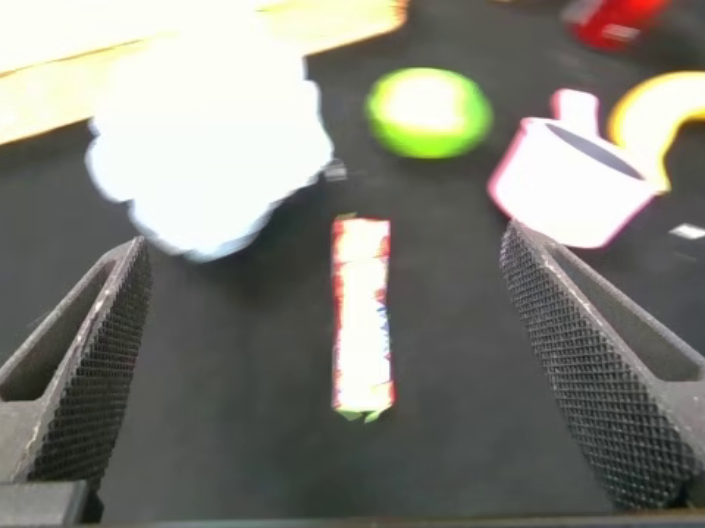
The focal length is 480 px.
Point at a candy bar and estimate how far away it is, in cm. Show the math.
Pixel: (362, 317)
Edge pixels: (363, 219), (363, 417)
Apparent span = 417 - 219 = 198 px
Physical span ≈ 13.0 cm
Depth = focal length * physical span / apparent span = 480 * 13.0 / 198 = 31.5 cm
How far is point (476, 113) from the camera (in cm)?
33.1
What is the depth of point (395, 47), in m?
0.407
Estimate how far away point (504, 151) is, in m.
0.378
